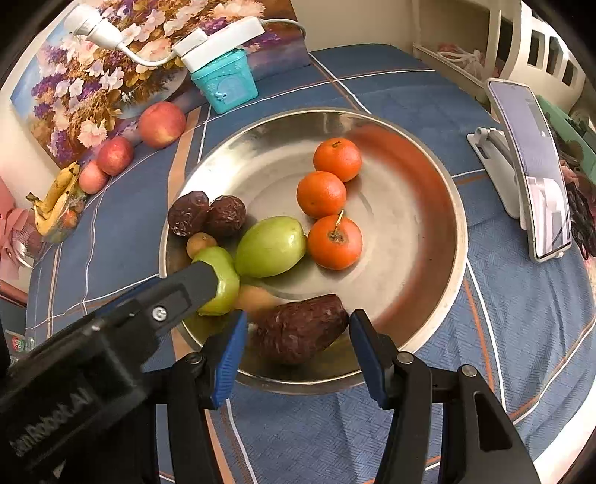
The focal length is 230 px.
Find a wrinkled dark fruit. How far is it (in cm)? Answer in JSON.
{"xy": [299, 328], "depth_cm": 10.5}
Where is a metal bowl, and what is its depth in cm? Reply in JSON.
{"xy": [443, 239], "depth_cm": 12.5}
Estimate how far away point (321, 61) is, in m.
0.283
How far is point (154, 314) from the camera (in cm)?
7.0
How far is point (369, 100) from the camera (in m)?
0.214
